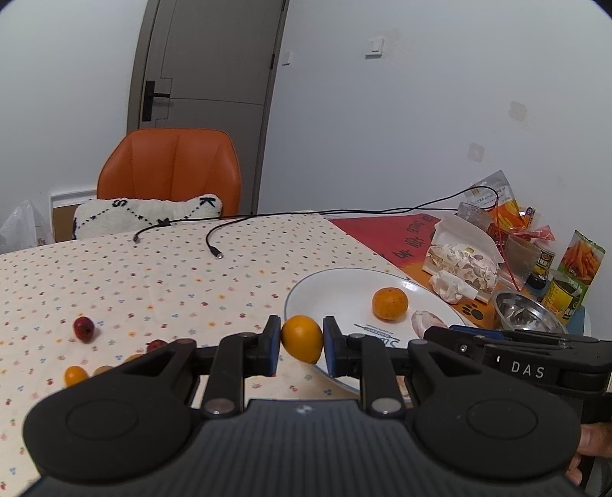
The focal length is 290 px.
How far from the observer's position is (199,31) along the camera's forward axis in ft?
3.83

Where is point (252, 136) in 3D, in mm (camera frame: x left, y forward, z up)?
(334, 1700, 766)

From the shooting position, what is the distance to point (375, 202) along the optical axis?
112.1cm

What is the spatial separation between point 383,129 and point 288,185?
2.380 ft

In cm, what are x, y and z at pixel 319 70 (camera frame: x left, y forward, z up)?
(-8.1, 123.7, 95.3)

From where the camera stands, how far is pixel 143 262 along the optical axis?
1.203ft

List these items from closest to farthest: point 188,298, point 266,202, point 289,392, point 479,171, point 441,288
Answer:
point 289,392
point 188,298
point 441,288
point 479,171
point 266,202

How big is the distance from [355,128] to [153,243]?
39.51 inches

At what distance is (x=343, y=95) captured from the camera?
3.777ft

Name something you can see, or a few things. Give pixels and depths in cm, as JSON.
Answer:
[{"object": "tissue pack", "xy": [463, 260], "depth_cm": 43.1}, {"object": "white plate", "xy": [329, 294], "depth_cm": 33.6}, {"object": "orange chair", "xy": [168, 172], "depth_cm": 82.1}, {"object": "small yellow-orange fruit", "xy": [301, 338], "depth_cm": 13.4}, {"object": "mandarin", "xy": [390, 303], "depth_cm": 31.5}]

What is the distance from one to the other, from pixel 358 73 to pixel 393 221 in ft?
2.53

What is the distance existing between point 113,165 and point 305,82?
1097 millimetres

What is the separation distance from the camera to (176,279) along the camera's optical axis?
349 mm

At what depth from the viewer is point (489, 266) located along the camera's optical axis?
1.327 feet

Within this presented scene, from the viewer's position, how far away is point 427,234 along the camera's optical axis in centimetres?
69.6

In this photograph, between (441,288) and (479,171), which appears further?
(479,171)

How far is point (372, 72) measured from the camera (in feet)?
3.25

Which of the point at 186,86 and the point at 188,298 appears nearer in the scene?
the point at 188,298
